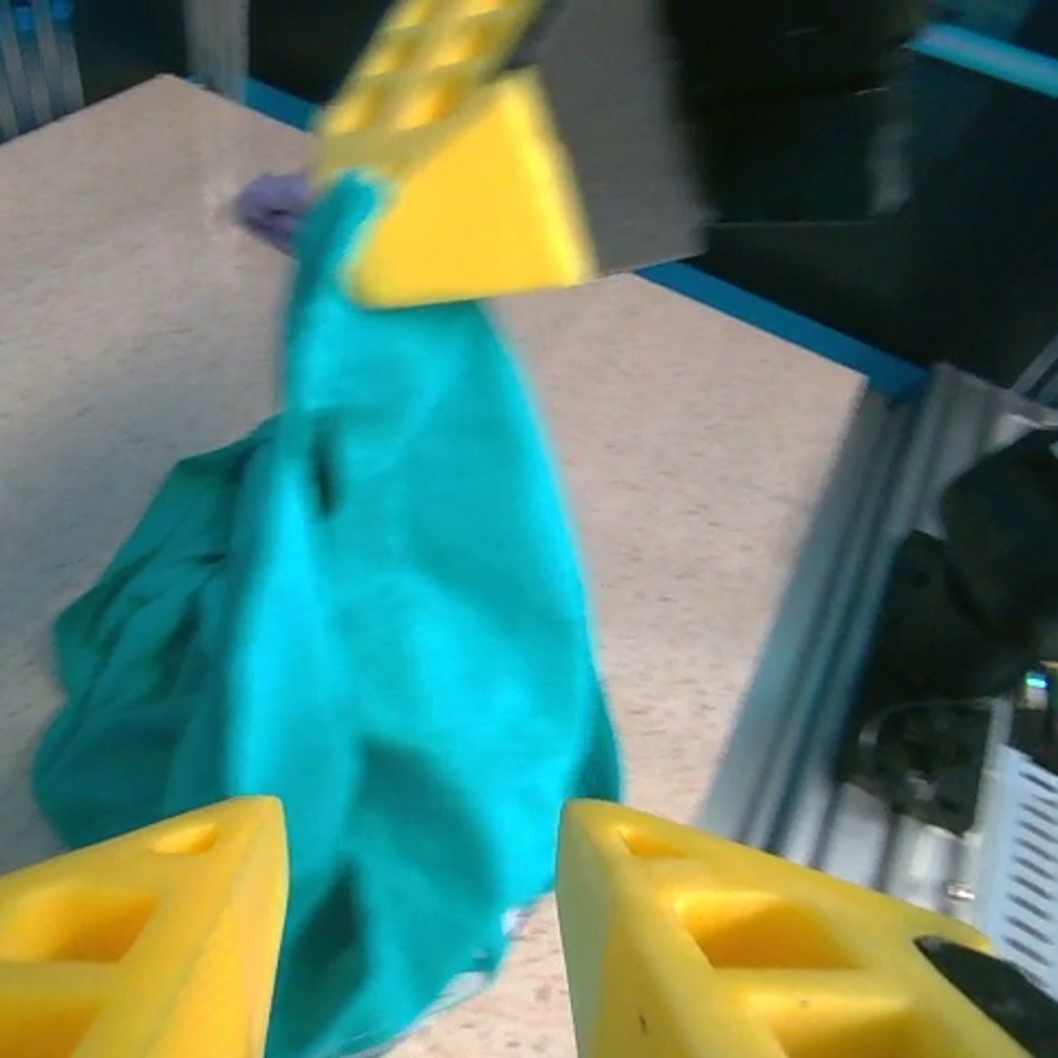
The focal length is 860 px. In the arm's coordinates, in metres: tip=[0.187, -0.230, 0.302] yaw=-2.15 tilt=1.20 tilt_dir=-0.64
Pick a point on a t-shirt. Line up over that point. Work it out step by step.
T-shirt: pixel (411, 664)
Spot straight below the gripper: (368, 984)
Offset right in the picture ≈ 0.003 m
Offset up in the picture ≈ 0.049 m
Picture right, in the arm's axes = (cos(yaw), sin(yaw)) = (cos(-2.15), sin(-2.15)) = (-0.547, -0.837)
Picture up, in the arm's axes = (-sin(yaw), cos(yaw)) = (0.837, -0.547)
Move = offset right × picture right + offset up × picture up = 0.003 × (-0.547, -0.837) + 0.049 × (0.837, -0.547) = (0.039, -0.029) m
Goal = tip + move = (0.187, -0.230) + (0.039, -0.029) = (0.226, -0.259) m
Length of the move = √(0.039² + (-0.029)²) = 0.049 m
Lined up to begin with (within 0.02 m)? 0.049 ≥ 0.02, so no
